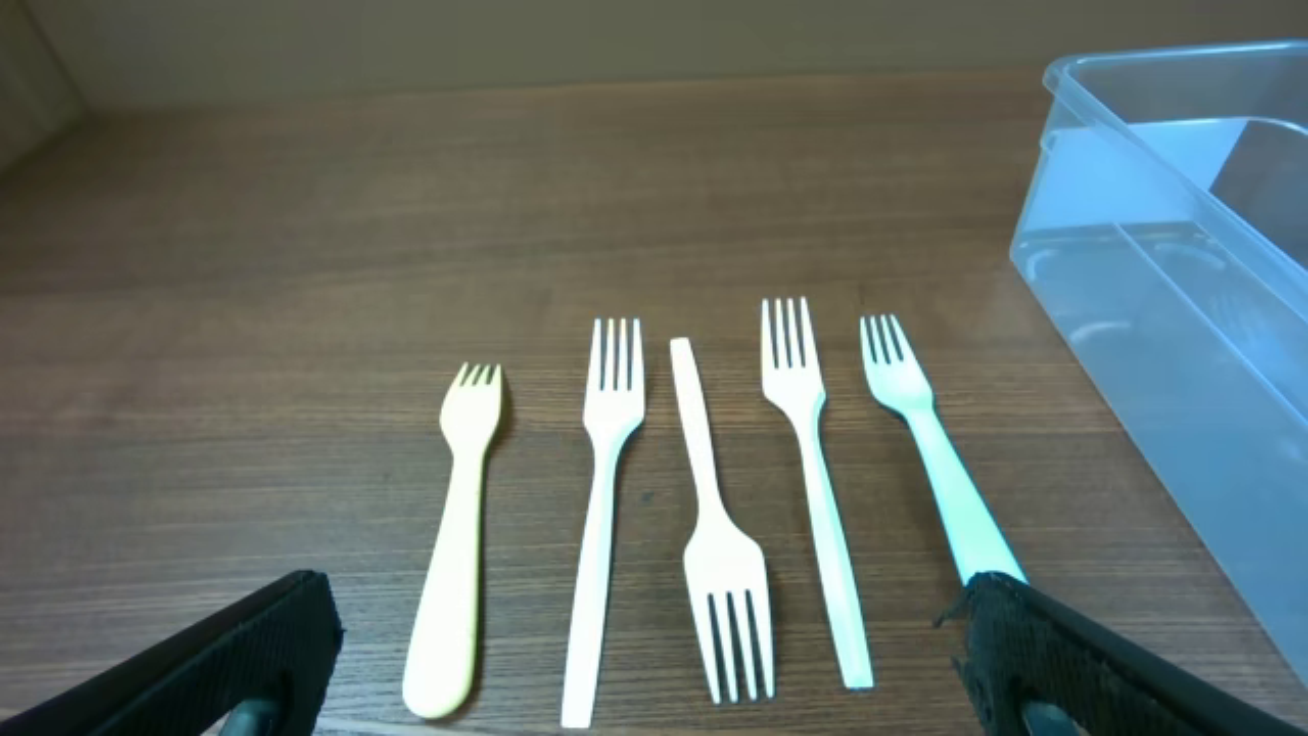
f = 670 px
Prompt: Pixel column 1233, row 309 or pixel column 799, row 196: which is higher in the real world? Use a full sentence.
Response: The one that's higher is pixel column 1233, row 309.

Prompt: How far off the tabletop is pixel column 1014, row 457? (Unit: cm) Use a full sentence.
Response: Relative to the tabletop, the height of pixel column 1014, row 457 is 0 cm.

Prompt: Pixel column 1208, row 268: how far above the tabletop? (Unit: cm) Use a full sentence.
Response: Pixel column 1208, row 268 is 8 cm above the tabletop.

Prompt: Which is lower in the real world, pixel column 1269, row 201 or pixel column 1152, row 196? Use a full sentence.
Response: Of pixel column 1269, row 201 and pixel column 1152, row 196, pixel column 1269, row 201 is lower.

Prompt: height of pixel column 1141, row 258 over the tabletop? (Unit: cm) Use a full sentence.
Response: Pixel column 1141, row 258 is 6 cm above the tabletop.

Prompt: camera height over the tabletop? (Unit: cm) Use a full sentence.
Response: The lens's height over the tabletop is 22 cm.

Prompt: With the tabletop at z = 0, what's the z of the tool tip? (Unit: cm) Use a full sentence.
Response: The fingertips are 13 cm off the tabletop.

